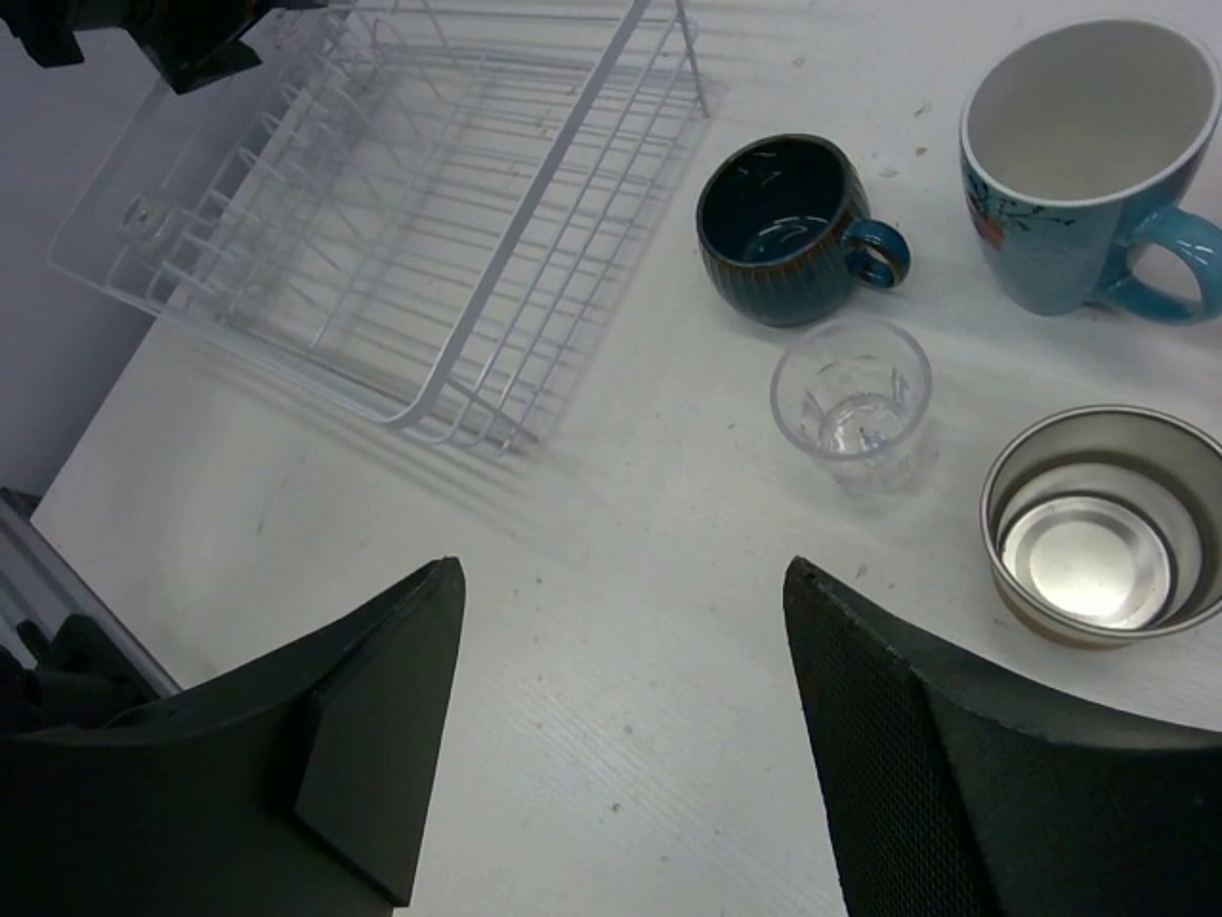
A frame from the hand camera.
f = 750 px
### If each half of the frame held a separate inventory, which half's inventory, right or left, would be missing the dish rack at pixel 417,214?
right

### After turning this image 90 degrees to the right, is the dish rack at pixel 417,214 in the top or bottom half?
top

